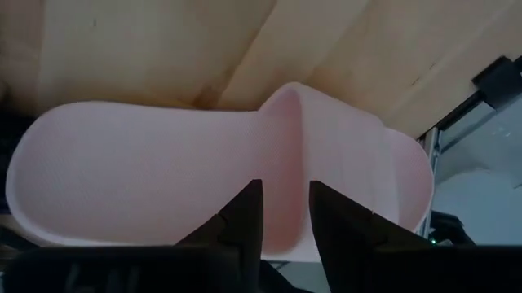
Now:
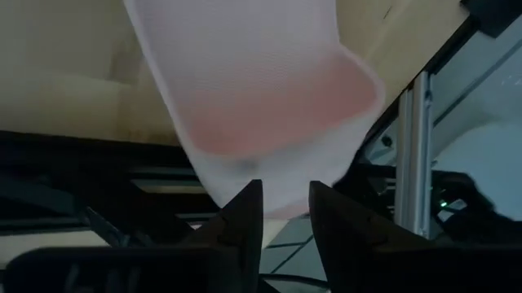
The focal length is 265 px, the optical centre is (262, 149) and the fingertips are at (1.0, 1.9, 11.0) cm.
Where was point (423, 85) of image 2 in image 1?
[433, 138]
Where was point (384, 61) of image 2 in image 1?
[401, 117]
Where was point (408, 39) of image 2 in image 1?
[426, 101]
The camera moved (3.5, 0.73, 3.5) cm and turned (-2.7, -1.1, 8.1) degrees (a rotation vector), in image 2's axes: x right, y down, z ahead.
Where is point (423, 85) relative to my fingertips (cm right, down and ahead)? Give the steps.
Match in image 1: (433, 138)
Lens distortion: small, but the point shifts too little to triangulate reliably
Depth ≈ 21.7 cm
Right of the camera = (x − centre x) × depth / focal length = (423 − 262) × 21.7 / 265 = 13.2 cm
Down from the camera = (y − centre y) × depth / focal length = (85 − 149) × 21.7 / 265 = -5.2 cm
From the fingertips = (right, down, depth) − fingertips = (13.2, -5.2, 21.7) − (1.0, 1.9, 11.0) = (12.2, -7.1, 10.7) cm
Is that point where the fingertips would close? no
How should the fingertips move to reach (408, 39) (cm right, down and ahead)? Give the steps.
Match in image 1: (426, 101)
Lens distortion: small
Corrected for the turn = (426, 101) rotated by (2.7, 1.1, -8.1) degrees = (426, 64)
Parallax in y = 64 − 39 = 25 px
Pixels from centre = 64 − 149 = -85 px
Depth = (focal length × move down − pixels from centre × move ahead) / parallax = (265 × 0.73 − (-85) × 3.5) / 25 = (193.45 − (-297.5)) / 25 = 490.95 / 25 = 19.6 cm
Right of the camera = (x − centre x) × depth / focal length = (408 − 262) × 19.6 / 265 = 10.8 cm
Down from the camera = (y − centre y) × depth / focal length = (39 − 149) × 19.6 / 265 = -8.1 cm
From the fingertips = (right, down, depth) − fingertips = (10.8, -8.1, 19.6) − (1.0, 1.9, 11.0) = (9.8, -10.0, 8.6) cm
Is that point where the fingertips would close? no
